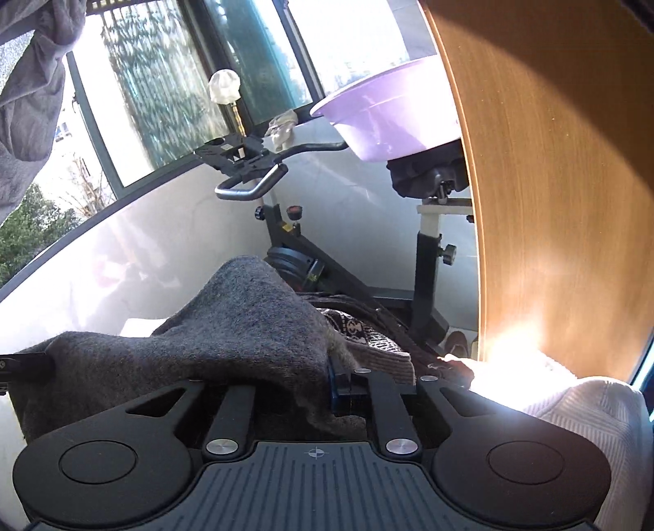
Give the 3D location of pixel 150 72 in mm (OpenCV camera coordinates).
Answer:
(-788, -1014, 1049)

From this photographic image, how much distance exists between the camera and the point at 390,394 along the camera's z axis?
77 millimetres

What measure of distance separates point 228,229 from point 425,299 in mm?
946

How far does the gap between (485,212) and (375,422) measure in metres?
0.354

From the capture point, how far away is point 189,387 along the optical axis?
3.19 inches

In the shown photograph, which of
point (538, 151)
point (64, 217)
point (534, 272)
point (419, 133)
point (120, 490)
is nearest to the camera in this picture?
point (120, 490)

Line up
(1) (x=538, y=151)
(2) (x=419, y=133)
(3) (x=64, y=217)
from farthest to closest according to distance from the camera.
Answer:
1. (3) (x=64, y=217)
2. (2) (x=419, y=133)
3. (1) (x=538, y=151)

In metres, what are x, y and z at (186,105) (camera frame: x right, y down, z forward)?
(-0.632, -0.877, 1.238)

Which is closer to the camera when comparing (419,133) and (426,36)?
(419,133)

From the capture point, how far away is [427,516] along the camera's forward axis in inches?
1.43

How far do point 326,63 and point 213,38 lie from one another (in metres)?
0.734

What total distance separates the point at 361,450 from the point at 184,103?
162.6 centimetres

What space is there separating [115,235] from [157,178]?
0.338 m

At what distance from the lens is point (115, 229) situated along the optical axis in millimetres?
1004

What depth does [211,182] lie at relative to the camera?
1286 millimetres

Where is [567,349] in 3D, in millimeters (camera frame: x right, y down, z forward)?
(392, 103, 341)

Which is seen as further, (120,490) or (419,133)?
(419,133)

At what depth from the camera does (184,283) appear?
1247mm

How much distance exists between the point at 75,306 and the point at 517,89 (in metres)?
1.345

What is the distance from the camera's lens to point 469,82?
24.6cm

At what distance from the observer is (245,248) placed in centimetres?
145.9

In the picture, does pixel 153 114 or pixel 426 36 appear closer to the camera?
pixel 426 36

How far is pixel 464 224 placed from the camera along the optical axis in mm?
950
